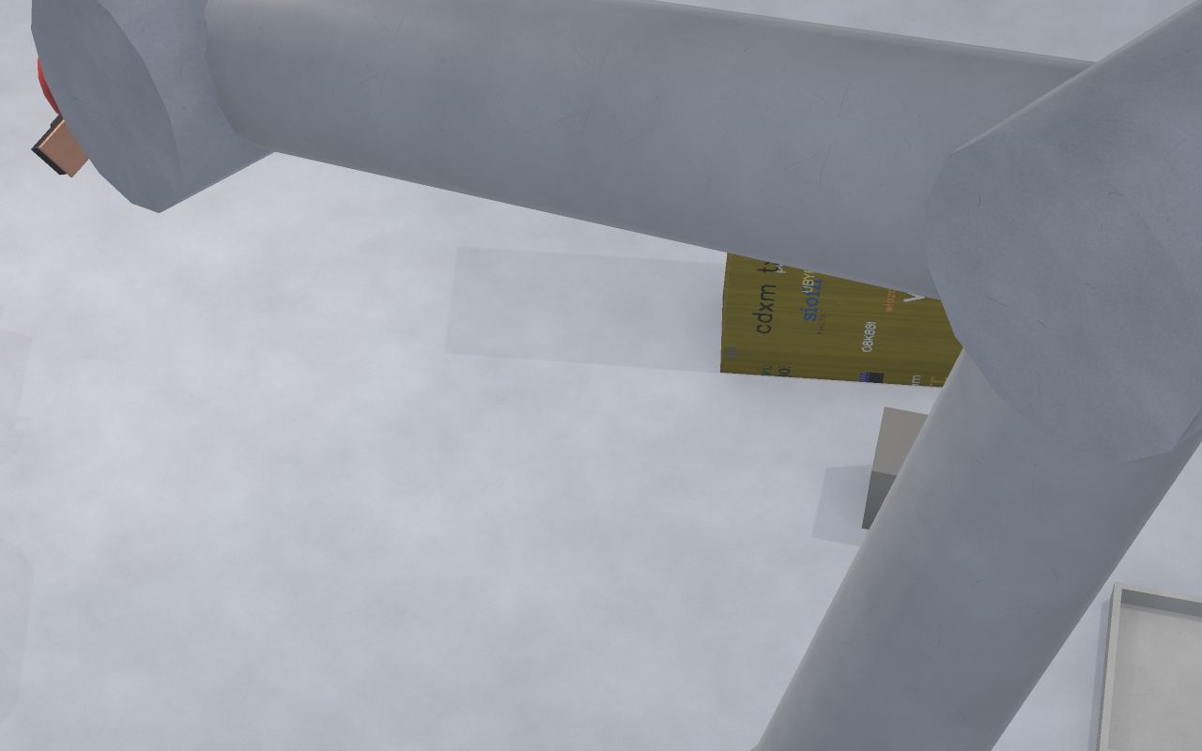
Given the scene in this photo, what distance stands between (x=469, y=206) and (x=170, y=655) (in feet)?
1.23

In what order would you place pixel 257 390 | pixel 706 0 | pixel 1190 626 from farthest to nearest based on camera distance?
pixel 706 0, pixel 257 390, pixel 1190 626

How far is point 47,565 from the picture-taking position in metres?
1.45

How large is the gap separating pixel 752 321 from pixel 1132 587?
258 mm

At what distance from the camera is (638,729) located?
1.39 meters

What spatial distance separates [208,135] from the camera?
108.2 cm

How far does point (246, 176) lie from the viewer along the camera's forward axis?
5.437 ft

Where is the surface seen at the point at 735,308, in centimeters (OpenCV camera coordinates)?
(7.6, -3.8, 152.1)

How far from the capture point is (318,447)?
151.0 centimetres

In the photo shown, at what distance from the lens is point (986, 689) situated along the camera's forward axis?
3.193 feet

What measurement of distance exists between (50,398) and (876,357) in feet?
1.53

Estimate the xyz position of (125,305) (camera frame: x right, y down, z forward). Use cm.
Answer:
(-27.7, -4.1, 157.9)

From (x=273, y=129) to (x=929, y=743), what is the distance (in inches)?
13.66

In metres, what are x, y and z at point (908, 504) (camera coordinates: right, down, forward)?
(0.106, 0.044, 0.933)

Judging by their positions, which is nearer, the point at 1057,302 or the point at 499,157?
the point at 1057,302

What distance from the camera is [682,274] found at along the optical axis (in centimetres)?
161.4

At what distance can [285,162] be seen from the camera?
5.470ft

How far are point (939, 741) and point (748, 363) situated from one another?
56.4 centimetres

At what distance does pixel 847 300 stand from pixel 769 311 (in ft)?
0.14

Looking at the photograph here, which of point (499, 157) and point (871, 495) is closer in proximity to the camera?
point (499, 157)

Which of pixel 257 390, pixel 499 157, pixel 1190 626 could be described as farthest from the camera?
pixel 257 390

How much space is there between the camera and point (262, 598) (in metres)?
1.44
